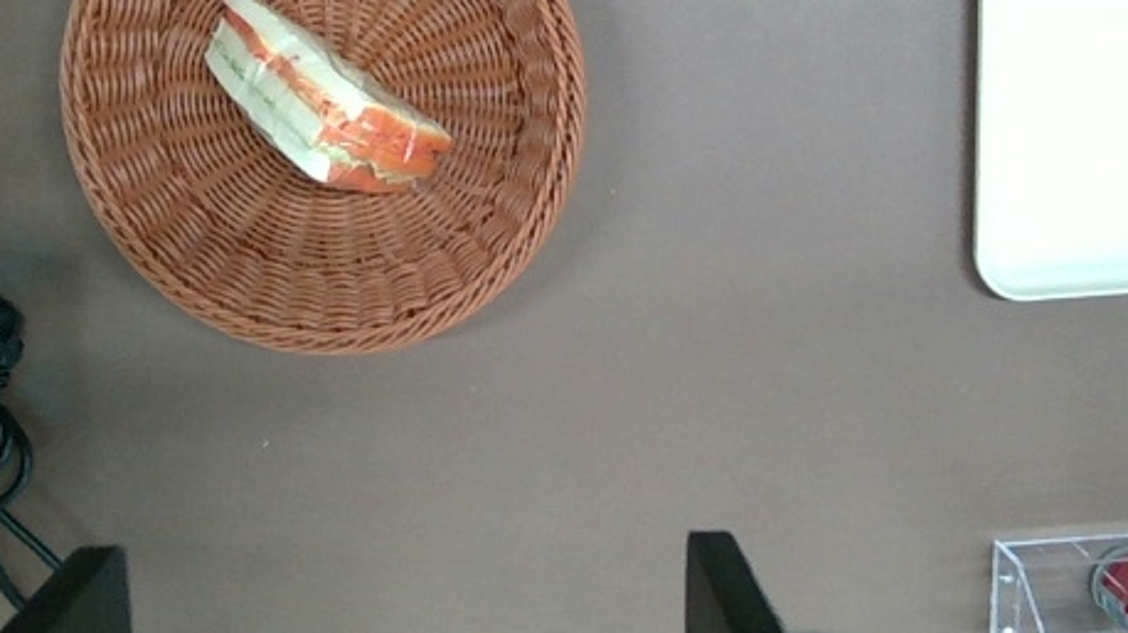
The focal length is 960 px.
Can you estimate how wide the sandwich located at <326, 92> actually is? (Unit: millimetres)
56
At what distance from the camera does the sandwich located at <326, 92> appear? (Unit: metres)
0.471
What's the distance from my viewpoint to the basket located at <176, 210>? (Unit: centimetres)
57.4
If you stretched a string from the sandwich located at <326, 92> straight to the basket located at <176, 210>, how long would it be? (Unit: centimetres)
16.4
